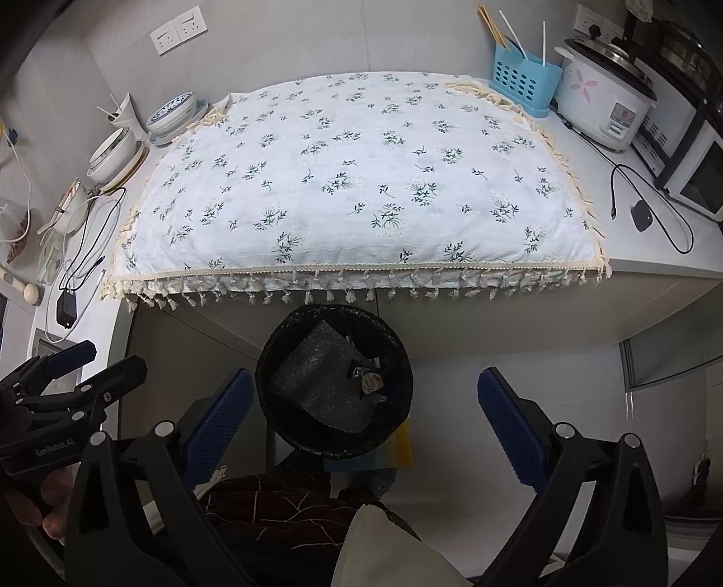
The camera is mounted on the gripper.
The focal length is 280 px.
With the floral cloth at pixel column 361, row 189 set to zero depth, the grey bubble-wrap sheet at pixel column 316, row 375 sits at 185 millimetres.
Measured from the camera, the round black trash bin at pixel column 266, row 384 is 484 millimetres away.
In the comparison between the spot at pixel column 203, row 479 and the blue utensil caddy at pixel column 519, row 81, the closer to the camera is the spot at pixel column 203, row 479.
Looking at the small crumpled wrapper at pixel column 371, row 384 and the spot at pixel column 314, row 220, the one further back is the small crumpled wrapper at pixel column 371, row 384.
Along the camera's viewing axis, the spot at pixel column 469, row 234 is 314 millimetres out.
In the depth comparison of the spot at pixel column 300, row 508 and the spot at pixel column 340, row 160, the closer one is the spot at pixel column 300, row 508.
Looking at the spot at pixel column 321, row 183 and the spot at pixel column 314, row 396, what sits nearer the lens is the spot at pixel column 321, row 183.
